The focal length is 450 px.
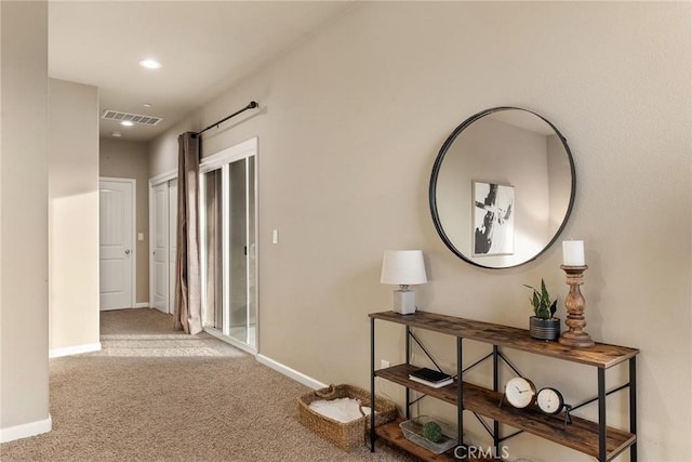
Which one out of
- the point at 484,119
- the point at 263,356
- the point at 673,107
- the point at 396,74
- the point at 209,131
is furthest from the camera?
the point at 209,131

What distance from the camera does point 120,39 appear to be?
3.41 metres

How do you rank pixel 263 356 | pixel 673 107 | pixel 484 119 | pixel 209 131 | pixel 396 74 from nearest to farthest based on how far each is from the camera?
pixel 673 107, pixel 484 119, pixel 396 74, pixel 263 356, pixel 209 131

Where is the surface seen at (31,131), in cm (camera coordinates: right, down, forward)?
(-184, -58, 262)

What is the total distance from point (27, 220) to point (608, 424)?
314cm

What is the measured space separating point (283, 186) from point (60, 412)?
87.0 inches

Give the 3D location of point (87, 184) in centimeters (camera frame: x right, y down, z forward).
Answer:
(-262, -47, 452)

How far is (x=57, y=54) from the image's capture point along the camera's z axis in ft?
12.2

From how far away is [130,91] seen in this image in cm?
463

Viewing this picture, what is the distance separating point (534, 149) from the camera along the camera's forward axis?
78.4 inches

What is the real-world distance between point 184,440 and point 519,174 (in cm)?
229

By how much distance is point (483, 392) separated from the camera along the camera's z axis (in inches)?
83.8

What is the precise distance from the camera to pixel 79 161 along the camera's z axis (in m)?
4.49

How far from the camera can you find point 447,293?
2.39m

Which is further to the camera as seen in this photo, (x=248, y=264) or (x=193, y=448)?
(x=248, y=264)

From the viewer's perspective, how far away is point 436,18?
2.46 m

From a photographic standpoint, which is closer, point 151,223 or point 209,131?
point 209,131

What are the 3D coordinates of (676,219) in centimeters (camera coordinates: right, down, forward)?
(118, -4, 159)

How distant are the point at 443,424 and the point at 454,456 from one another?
264mm

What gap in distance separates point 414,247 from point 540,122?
952 millimetres

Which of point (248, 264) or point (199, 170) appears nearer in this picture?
point (248, 264)

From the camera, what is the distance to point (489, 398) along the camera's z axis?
204 centimetres

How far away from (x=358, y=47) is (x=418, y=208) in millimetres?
1220
